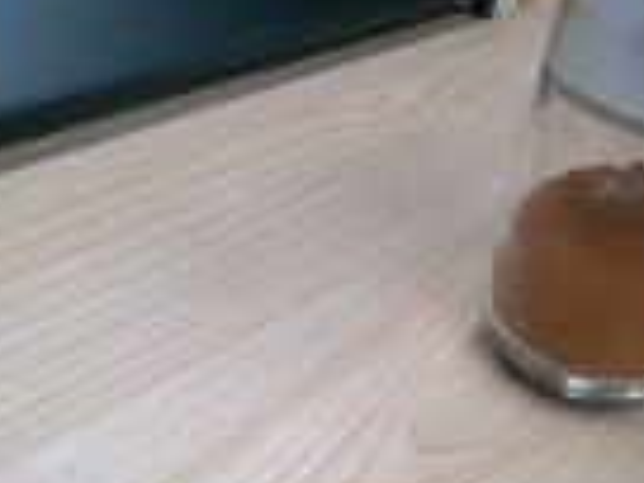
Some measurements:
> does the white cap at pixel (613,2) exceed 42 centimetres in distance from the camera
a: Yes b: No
b
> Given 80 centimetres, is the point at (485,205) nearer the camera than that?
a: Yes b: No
a
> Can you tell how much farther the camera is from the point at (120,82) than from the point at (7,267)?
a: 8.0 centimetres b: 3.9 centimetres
a
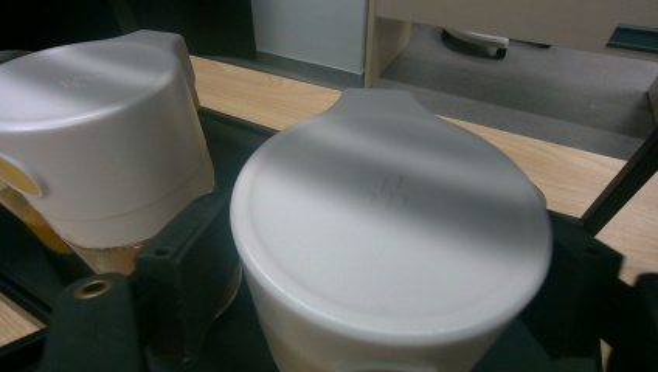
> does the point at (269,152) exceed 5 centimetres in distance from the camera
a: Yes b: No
a
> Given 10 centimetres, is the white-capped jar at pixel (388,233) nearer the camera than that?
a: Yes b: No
a
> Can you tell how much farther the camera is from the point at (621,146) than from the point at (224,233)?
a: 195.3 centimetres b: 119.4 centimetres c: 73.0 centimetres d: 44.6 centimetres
b
